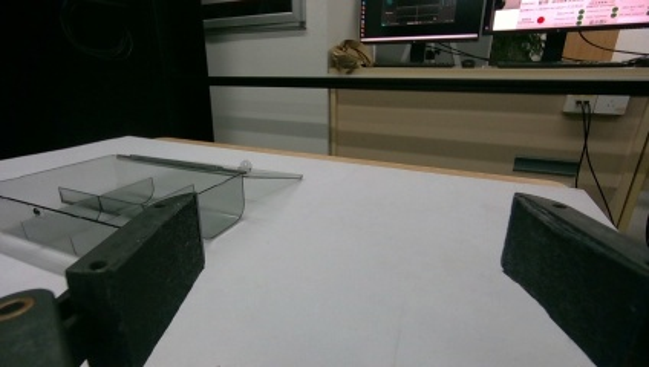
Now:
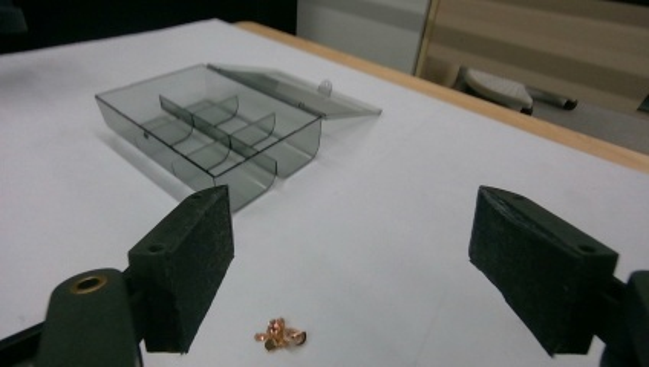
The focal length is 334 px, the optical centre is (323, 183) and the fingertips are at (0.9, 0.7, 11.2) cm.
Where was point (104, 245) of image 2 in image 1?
out of view
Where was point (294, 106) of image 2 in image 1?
[213, 171]
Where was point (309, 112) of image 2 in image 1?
[229, 172]
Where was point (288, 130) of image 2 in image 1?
[208, 186]
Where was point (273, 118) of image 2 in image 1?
[191, 187]
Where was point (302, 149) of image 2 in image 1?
[226, 212]
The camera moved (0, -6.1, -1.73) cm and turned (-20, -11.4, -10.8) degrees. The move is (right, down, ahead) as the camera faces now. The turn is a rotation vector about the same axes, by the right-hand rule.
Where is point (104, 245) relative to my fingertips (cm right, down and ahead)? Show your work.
Same point in image 1: out of view, so can't triangulate
Depth ≈ 23.6 cm
Right of the camera ≈ -15.6 cm
Down from the camera ≈ 4.5 cm
From the fingertips = (right, down, depth) - fingertips = (-15.6, 4.5, 23.6) - (0.9, 0.7, 11.2) = (-16.5, 3.8, 12.4) cm
Between the fingers? no
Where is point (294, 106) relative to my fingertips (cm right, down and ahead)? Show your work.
Same point in image 1: (213, 171)
Lens distortion: small
With the camera's turn undone = (213, 171) rotated by (20, 11.4, 10.8) degrees = (293, 36)
Shift in y = 36 - 106 = -70 px
Pixels from centre = 36 - 183 = -147 px
Depth = (focal length * move down - pixels from centre * move ahead) / shift = (334 * (-6.1) - (-147) * (-1.73)) / (-70) = (-2037.4 - 254.31) / (-70) = -2291.71 / (-70) = 32.7 cm
Right of the camera = (x - centre x) * depth / focal length = (294 - 323) * 32.7 / 334 = -2.8 cm
Down from the camera = (y - centre y) * depth / focal length = (106 - 183) * 32.7 / 334 = -7.5 cm
From the fingertips = (right, down, depth) - fingertips = (-2.8, -7.5, 32.7) - (0.9, 0.7, 11.2) = (-3.7, -8.2, 21.5) cm
Between the fingers? no
